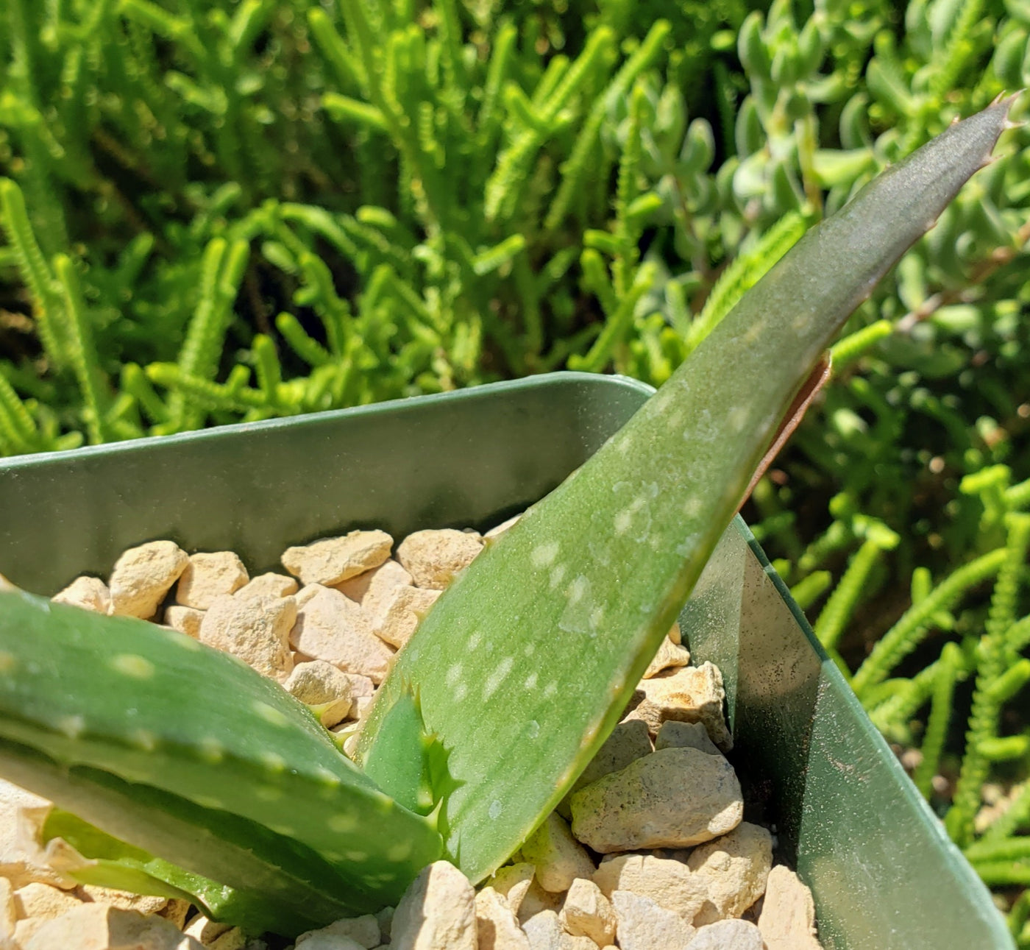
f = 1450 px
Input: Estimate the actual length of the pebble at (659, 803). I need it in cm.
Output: 1.9 centimeters.
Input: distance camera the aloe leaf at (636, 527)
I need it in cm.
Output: 14.2 centimeters.
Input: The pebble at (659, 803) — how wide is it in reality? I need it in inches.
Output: 0.4 inches.
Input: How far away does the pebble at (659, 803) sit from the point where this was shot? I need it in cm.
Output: 15.9 centimeters.
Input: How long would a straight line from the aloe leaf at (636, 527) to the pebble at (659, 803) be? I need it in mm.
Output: 36 millimeters.
